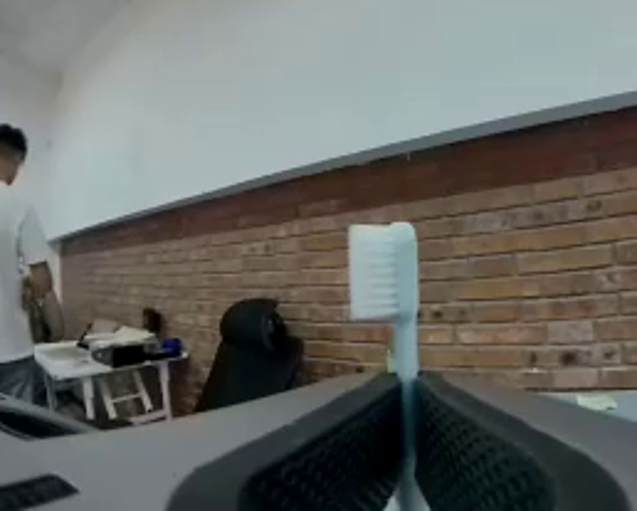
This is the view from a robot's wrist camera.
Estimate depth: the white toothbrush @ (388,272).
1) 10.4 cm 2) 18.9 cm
1
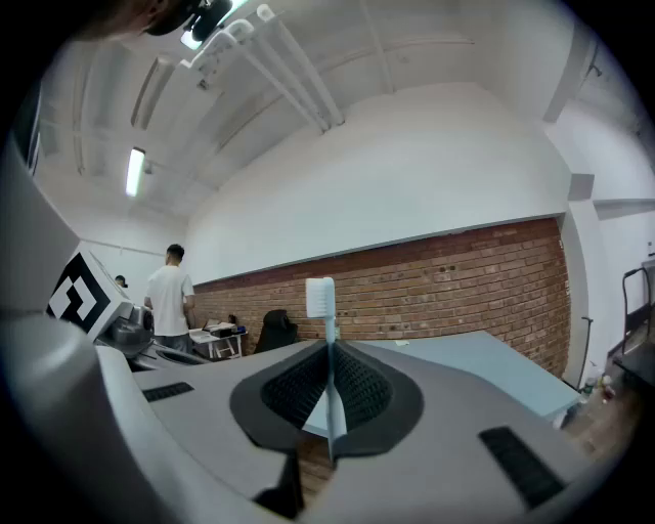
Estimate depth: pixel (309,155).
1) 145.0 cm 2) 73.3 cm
1
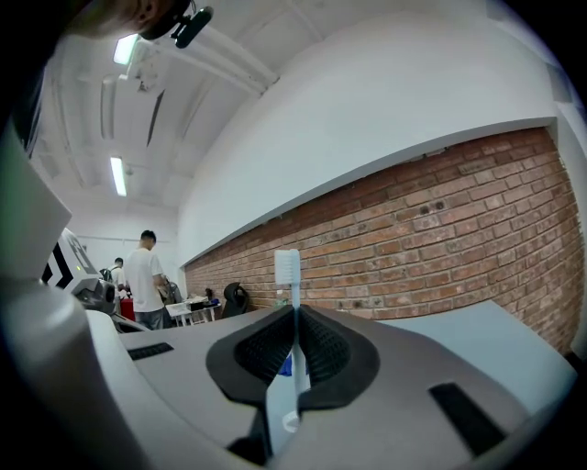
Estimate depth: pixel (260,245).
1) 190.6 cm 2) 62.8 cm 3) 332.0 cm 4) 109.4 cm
4
